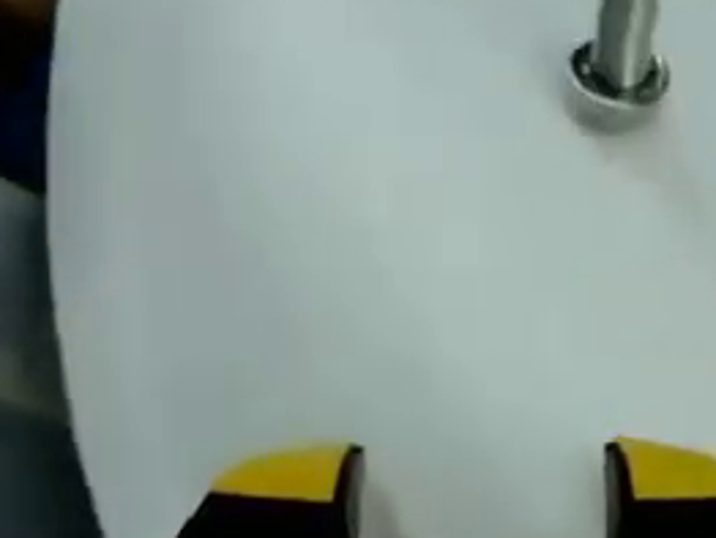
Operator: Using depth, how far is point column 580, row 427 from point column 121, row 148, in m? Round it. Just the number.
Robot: 0.22
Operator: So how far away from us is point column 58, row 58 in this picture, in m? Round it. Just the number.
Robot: 0.30
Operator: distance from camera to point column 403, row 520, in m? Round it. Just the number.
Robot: 0.14
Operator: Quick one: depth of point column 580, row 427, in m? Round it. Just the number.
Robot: 0.14
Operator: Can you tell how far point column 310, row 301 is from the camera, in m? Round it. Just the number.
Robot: 0.18
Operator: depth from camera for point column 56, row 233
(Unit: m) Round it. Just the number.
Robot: 0.23
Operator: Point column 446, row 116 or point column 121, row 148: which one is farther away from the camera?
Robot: point column 121, row 148
